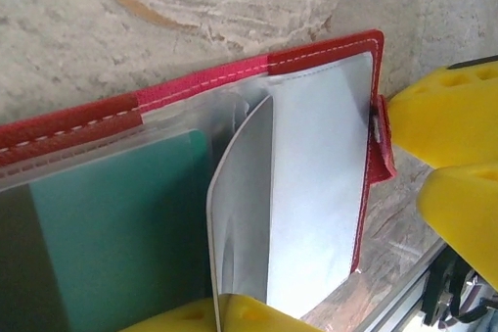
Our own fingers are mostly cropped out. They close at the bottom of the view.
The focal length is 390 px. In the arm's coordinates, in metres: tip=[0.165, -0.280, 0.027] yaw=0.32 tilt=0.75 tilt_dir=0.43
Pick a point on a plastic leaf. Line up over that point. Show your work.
Plastic leaf: at (240, 202)
Where the gripper would land: (192, 296)
Gap right in the image ≈ 0.017 m
Gap up in the image ≈ 0.022 m
Image right, in the arm's axes = (cos(yaw), sin(yaw)) = (cos(0.32), sin(0.32)) = (0.949, 0.315)
Image up, in the arm's axes = (-sin(yaw), cos(yaw)) = (-0.315, 0.949)
Move = gap right × image right + gap up × image up = 0.017 × (0.949, 0.315) + 0.022 × (-0.315, 0.949) = (0.009, 0.026) m
New position = tip + move = (0.165, -0.280) + (0.009, 0.026) = (0.174, -0.254) m
Length of the move = √(0.009² + 0.026²) = 0.028 m
Lined up to begin with (within 0.02 m)? 0.028 ≥ 0.02, so no
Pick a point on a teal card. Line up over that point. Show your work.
Teal card: at (122, 221)
Where the gripper would land: (192, 296)
Gap right in the image ≈ -0.017 m
Gap up in the image ≈ 0.028 m
Image right, in the arm's axes = (cos(yaw), sin(yaw)) = (cos(0.32), sin(0.32)) = (0.949, 0.315)
Image up, in the arm's axes = (-sin(yaw), cos(yaw)) = (-0.315, 0.949)
Move = gap right × image right + gap up × image up = -0.017 × (0.949, 0.315) + 0.028 × (-0.315, 0.949) = (-0.025, 0.021) m
New position = tip + move = (0.165, -0.280) + (-0.025, 0.021) = (0.140, -0.259) m
Length of the move = √((-0.025)² + 0.021²) = 0.033 m
Lined up to begin with (within 0.02 m)? 0.033 ≥ 0.02, so no
